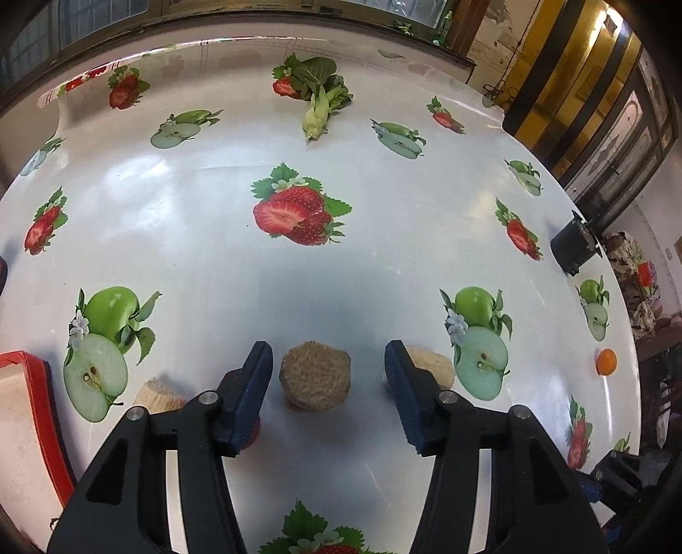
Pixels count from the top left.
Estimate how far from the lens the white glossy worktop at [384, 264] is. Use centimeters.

~18.6 centimeters.

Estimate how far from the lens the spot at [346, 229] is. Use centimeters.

~19.6 centimeters.

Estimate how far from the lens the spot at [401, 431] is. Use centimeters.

~13.1 centimeters.

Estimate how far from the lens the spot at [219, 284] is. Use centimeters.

~15.5 centimeters.

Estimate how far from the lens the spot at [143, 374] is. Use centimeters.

~11.8 centimeters.

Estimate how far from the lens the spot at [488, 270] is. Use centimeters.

~20.9 centimeters.

